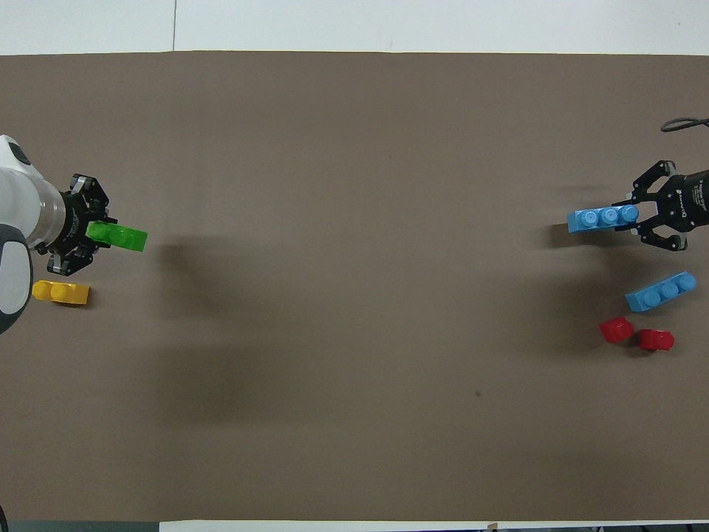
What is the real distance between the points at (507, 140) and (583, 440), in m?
0.519
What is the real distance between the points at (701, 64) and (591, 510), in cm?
78.8
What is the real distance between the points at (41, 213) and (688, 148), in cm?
96.4
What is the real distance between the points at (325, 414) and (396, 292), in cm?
23.2
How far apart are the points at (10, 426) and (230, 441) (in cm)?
35.8
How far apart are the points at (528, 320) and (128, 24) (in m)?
0.882
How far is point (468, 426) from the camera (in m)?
0.832
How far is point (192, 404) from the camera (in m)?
0.831
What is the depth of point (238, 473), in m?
0.817
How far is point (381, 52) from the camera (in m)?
0.896
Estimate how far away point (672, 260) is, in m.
0.851
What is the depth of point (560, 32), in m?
0.907
